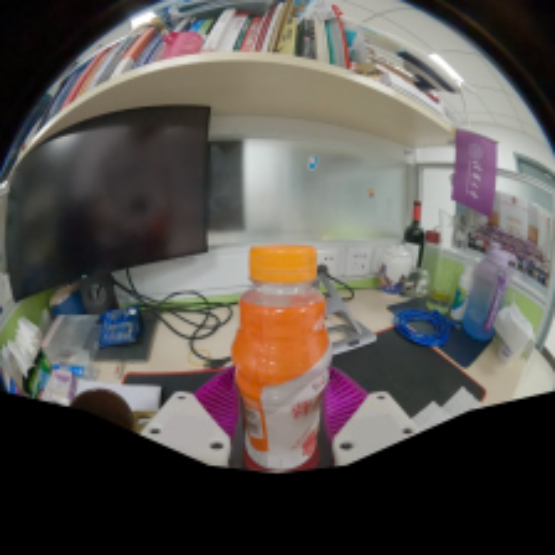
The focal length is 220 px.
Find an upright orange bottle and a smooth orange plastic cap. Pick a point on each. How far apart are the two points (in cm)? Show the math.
Upright orange bottle: pixel (281, 360), depth ≈ 9.1 cm
Smooth orange plastic cap: pixel (283, 261), depth ≈ 9.0 cm
Gap across the image ≈ 4.3 cm
Depth gap = 9.1 - 9.0 = 0.1 cm
Distance = √(gap across the image² + depth gap²) = √(4.3² + 0.1²) = 4.3 cm
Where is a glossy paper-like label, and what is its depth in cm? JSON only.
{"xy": [281, 392], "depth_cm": 9.1}
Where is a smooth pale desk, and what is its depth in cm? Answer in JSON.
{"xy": [177, 353], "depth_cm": 35.5}
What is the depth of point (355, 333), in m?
0.405
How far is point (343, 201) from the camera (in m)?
0.563
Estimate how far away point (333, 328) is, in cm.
43.3
